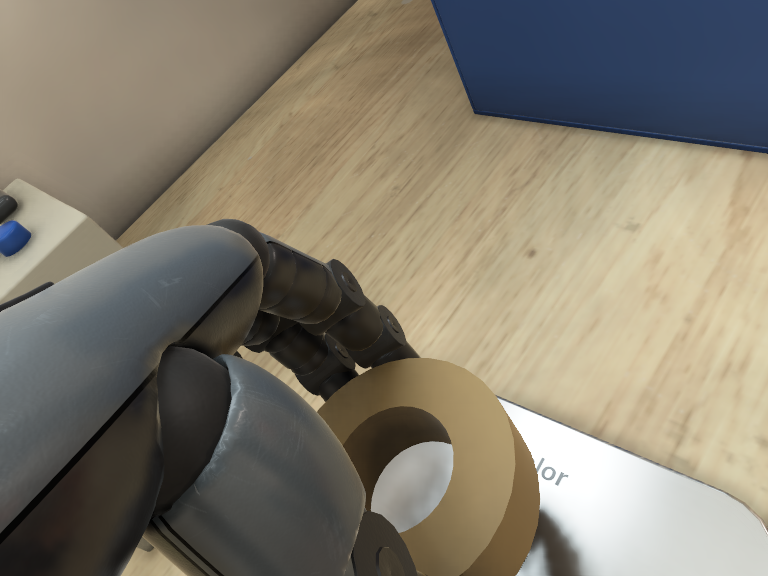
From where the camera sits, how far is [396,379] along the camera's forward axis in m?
0.185

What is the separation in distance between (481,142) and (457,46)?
0.060 meters

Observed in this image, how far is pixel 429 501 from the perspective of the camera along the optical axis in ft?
0.739

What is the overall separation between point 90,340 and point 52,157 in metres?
0.467

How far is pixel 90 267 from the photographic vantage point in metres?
0.098

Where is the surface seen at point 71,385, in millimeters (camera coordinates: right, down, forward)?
(-36, 11, 68)

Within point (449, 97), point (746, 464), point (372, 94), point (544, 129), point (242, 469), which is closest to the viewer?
point (242, 469)

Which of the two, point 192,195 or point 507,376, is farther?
point 192,195

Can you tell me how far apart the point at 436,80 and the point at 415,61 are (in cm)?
4.5

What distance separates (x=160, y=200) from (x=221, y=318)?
465 millimetres

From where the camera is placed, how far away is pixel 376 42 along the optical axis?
53.8 cm

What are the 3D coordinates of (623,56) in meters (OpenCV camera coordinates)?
(0.118, -0.114, 0.289)

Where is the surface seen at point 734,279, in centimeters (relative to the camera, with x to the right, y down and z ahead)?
(14.8, -0.4, 24.8)

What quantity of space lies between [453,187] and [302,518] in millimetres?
298

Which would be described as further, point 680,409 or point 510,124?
point 510,124

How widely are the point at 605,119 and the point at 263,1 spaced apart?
37.2 cm

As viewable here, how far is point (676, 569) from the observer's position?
0.586 ft

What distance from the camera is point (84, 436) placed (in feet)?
0.212

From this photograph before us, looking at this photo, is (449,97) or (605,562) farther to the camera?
(449,97)

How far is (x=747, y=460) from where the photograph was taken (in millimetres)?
205

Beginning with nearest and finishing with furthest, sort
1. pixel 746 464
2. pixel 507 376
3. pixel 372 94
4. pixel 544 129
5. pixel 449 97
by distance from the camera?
pixel 746 464, pixel 507 376, pixel 544 129, pixel 449 97, pixel 372 94

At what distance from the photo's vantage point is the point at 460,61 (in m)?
0.369

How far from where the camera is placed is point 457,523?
0.486 ft
